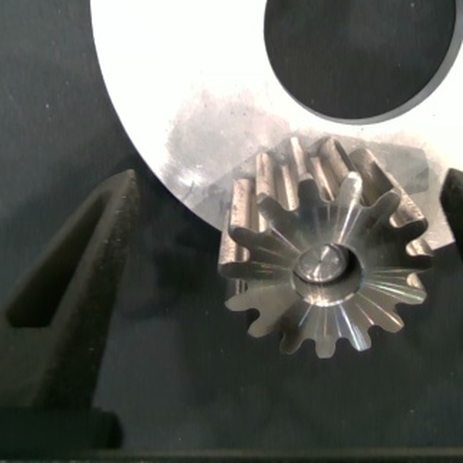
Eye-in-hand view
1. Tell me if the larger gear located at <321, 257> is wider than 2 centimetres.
yep
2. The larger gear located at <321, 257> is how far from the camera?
~4.4 inches
